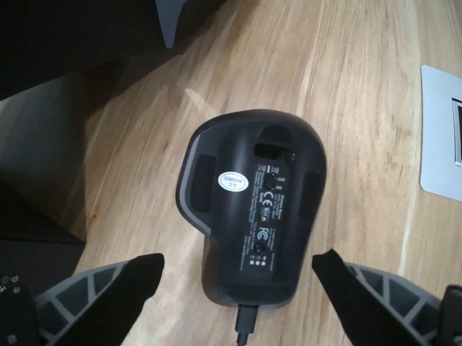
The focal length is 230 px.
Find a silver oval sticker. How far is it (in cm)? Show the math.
Position in the image: (232, 181)
Endpoints: (218, 181), (248, 181)
Span in pixels = 248 - 218 = 30 px
Real span ≈ 1.6 cm
Depth = focal length · real span / span in pixels = 230 · 1.6 / 30 = 12.3 cm
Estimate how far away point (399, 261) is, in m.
0.149
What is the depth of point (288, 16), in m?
0.205
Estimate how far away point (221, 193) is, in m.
0.123
